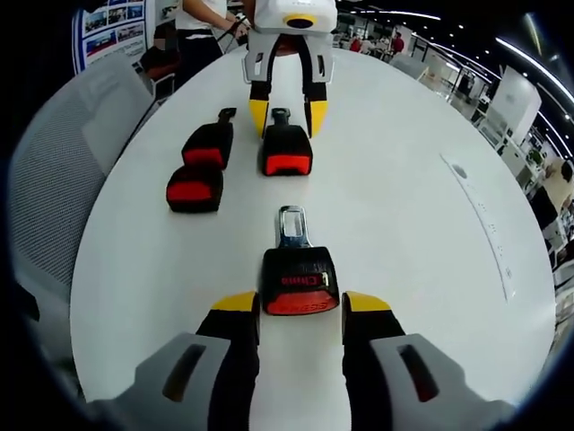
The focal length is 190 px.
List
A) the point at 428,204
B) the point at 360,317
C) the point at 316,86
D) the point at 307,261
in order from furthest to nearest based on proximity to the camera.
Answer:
the point at 428,204, the point at 316,86, the point at 307,261, the point at 360,317

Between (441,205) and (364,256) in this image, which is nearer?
(364,256)

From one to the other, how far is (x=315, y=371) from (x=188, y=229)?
0.16m

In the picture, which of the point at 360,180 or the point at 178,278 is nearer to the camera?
the point at 178,278

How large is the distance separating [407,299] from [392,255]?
0.148ft

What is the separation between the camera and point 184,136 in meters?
0.23

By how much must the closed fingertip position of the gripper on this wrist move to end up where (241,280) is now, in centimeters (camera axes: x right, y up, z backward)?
(-4.3, 1.0, -1.0)

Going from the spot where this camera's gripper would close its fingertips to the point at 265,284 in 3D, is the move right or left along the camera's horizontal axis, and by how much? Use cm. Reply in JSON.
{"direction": "left", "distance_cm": 2.1}

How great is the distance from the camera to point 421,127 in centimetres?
34.9

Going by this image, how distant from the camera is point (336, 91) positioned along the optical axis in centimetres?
38.2

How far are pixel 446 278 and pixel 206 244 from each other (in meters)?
0.24

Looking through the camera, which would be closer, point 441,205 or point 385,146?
point 441,205

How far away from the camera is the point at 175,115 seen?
0.28 meters

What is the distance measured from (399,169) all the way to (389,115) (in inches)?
7.92

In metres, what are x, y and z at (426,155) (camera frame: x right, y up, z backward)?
(0.244, 0.105, -0.274)

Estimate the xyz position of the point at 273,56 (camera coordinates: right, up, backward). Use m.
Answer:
(-0.021, 0.178, -0.160)

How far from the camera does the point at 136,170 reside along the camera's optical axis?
0.625ft

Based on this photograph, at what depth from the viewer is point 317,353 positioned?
10.8 cm

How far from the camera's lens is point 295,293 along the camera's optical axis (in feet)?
0.36

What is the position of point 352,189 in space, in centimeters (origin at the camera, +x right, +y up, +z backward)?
(6.4, 2.5, -19.9)

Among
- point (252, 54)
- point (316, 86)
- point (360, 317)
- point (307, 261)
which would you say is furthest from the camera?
point (316, 86)

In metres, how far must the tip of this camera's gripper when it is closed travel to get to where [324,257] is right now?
0.04

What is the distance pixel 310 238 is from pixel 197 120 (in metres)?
0.27

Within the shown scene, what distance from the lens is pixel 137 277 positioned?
12.0 centimetres

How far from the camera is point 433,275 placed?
5.82 inches

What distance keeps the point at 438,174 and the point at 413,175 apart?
71 millimetres

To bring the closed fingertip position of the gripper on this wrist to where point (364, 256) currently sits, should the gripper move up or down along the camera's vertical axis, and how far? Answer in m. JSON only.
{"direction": "up", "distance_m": 0.024}
